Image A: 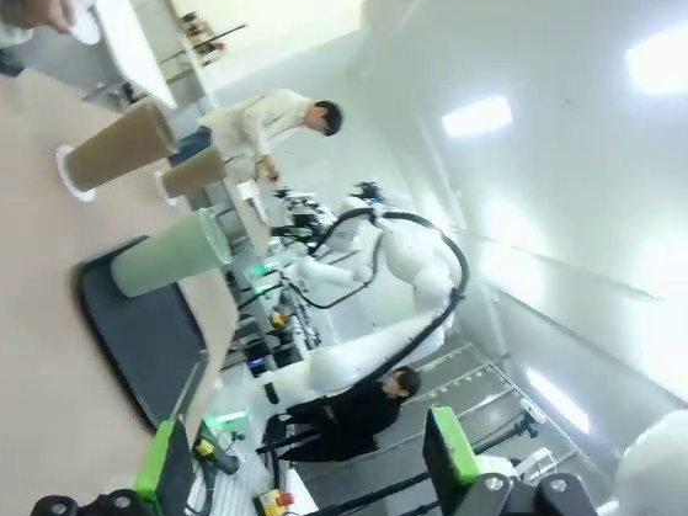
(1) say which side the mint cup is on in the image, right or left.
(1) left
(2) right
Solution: (1) left
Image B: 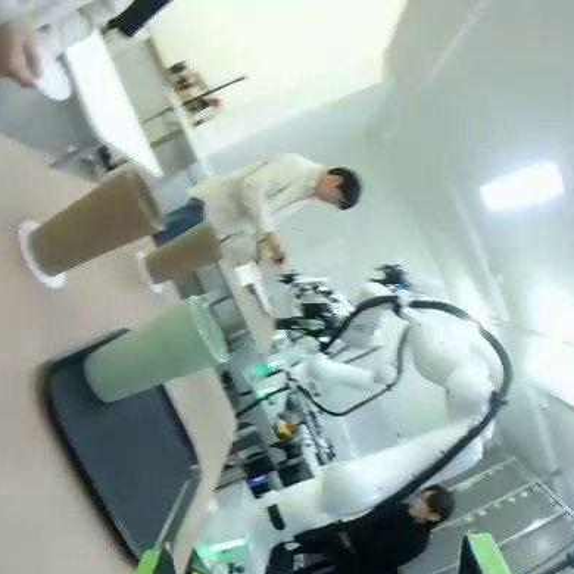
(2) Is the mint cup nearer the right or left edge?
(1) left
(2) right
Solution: (1) left
